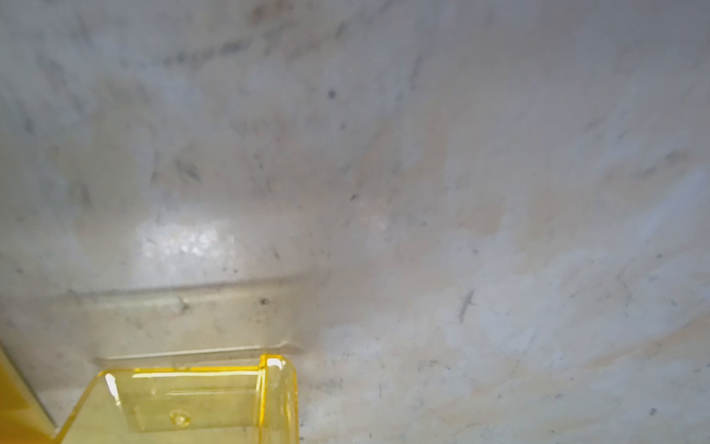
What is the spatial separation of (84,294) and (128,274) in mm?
13

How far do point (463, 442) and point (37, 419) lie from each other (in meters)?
0.15

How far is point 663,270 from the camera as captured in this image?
0.355 feet

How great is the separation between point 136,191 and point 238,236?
0.87 inches

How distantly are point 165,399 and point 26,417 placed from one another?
1.89 inches

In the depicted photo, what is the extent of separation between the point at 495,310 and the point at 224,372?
77mm

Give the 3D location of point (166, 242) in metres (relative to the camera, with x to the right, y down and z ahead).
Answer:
(-0.042, 0.004, 0.074)

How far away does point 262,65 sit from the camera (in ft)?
0.20

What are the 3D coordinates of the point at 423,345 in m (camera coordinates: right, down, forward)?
(0.019, 0.034, 0.109)

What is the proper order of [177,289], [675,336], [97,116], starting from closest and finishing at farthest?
1. [97,116]
2. [177,289]
3. [675,336]

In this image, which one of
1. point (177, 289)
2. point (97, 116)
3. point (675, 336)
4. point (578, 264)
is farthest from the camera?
point (675, 336)

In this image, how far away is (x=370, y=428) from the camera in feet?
0.43

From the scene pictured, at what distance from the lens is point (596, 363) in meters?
0.13

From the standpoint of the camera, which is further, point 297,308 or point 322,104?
point 297,308

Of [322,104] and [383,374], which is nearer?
[322,104]

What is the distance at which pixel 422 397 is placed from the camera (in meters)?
0.12

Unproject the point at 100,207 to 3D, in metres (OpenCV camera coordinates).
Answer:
(-0.052, -0.003, 0.067)

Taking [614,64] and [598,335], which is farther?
[598,335]

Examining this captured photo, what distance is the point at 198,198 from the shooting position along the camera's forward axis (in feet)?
0.23

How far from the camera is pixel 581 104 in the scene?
77 millimetres

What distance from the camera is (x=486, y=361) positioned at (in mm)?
119

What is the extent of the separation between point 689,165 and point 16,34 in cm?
12.7

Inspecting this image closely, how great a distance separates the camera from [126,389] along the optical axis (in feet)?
0.29
